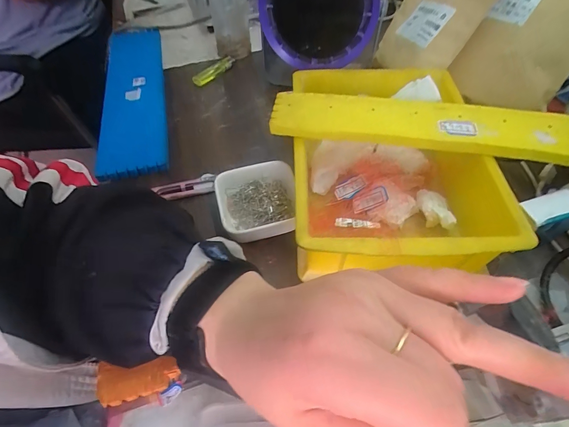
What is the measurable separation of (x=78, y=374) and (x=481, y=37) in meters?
0.513

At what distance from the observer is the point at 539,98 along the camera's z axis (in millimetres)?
366

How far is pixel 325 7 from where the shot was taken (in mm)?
457

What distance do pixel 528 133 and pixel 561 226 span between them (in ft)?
0.293

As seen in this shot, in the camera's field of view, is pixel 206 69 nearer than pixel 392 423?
No

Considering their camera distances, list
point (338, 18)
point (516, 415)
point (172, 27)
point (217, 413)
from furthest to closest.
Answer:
point (172, 27), point (338, 18), point (217, 413), point (516, 415)

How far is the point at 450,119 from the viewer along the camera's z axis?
31.1cm

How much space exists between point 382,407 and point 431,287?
5.8 centimetres

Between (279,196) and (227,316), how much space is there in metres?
0.192

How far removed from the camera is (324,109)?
0.320 metres

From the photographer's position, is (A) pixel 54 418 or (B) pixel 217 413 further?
(A) pixel 54 418

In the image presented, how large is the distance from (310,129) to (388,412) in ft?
0.815

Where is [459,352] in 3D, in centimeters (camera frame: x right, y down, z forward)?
(6.7, 5.3, 12.6)

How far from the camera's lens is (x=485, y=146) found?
0.287 metres

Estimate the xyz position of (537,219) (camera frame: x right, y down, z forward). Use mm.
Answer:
(217, 5, 283)

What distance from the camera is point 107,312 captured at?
7.87 inches

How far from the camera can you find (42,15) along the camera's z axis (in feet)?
2.135

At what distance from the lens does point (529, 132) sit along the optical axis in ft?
0.973

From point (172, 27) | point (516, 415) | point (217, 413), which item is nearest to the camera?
point (516, 415)

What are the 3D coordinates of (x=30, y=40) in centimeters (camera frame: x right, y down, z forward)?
(-54.0, -36.7, 70.4)

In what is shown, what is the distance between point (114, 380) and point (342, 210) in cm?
24.5

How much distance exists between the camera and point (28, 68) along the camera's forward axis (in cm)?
63.2

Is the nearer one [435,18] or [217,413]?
[217,413]
